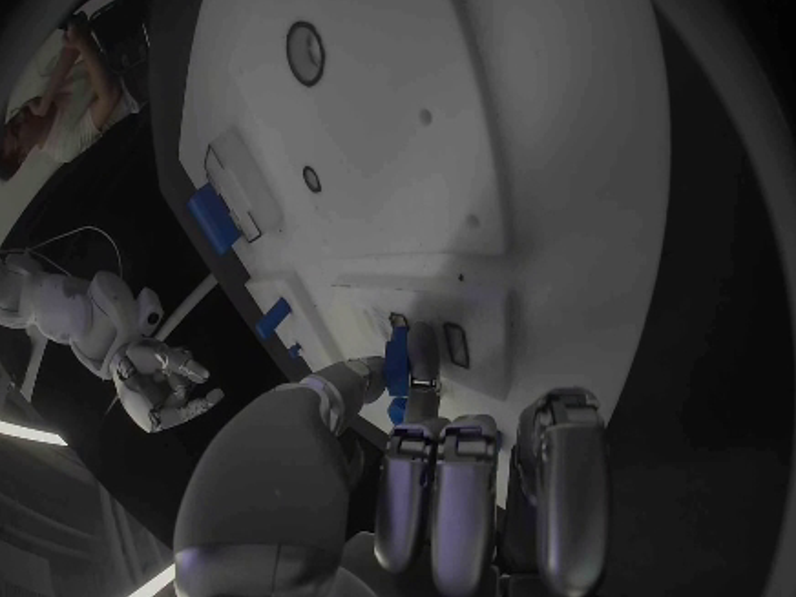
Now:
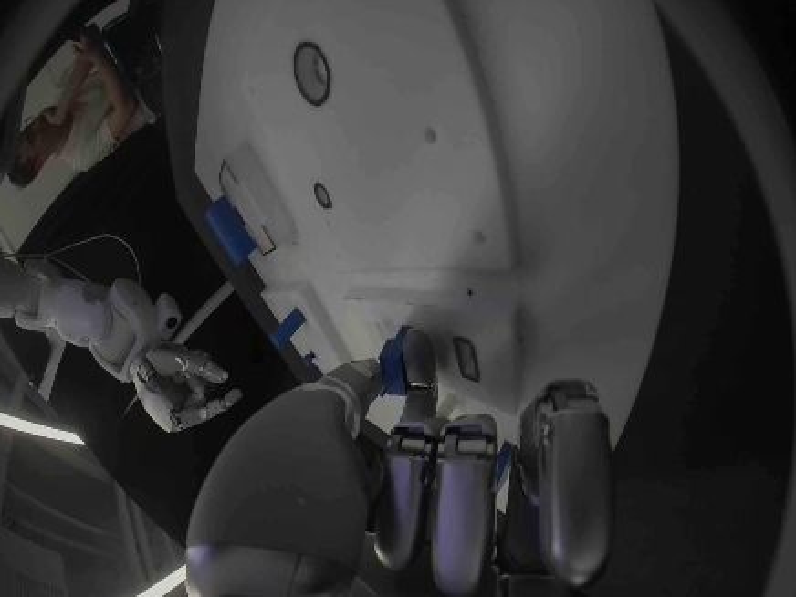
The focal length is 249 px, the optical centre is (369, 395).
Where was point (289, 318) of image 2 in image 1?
[274, 308]
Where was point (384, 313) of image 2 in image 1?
[373, 300]
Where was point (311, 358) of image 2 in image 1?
[297, 350]
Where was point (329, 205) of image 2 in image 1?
[318, 189]
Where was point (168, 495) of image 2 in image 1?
[153, 494]
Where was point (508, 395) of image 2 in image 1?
[499, 381]
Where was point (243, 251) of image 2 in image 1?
[228, 239]
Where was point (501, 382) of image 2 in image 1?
[492, 368]
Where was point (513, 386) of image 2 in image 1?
[504, 371]
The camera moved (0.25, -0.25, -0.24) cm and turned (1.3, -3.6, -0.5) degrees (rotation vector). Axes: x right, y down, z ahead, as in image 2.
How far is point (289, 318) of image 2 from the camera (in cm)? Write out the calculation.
Match in image 1: (274, 308)
Lens distortion: too large to triangulate
Depth by eye ≈ 24.0 cm
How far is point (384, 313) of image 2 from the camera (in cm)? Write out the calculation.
Match in image 1: (373, 300)
Lens distortion: too large to triangulate
Depth by eye ≈ 14.5 cm
